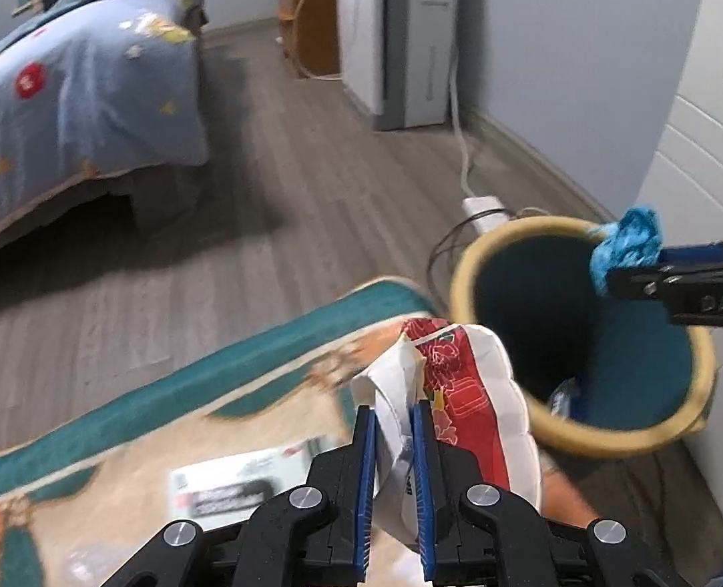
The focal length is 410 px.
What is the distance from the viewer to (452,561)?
0.060 m

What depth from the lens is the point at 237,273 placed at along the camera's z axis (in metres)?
0.747

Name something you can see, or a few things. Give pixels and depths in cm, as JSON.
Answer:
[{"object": "white cabinet", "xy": [396, 23], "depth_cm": 90.1}, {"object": "printed paper", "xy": [243, 477], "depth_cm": 24.7}]

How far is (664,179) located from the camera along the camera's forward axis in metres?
0.425

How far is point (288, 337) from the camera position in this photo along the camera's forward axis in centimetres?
32.5

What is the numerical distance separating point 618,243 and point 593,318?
276mm

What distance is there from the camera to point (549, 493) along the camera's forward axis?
234 mm

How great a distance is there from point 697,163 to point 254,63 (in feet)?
6.588

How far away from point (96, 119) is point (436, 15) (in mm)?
854

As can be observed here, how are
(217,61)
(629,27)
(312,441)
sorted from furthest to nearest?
1. (217,61)
2. (629,27)
3. (312,441)

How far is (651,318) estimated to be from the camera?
36.2cm

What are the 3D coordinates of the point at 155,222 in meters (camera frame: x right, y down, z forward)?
(-0.468, -0.165, 0.843)

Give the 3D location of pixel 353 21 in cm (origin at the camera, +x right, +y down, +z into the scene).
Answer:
(-4.1, -80.9, 102.6)

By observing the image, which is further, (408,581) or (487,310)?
(487,310)

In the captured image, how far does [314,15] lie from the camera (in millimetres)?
1335

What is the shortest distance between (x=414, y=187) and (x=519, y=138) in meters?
0.316

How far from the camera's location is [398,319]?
340mm

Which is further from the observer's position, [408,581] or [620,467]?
[620,467]
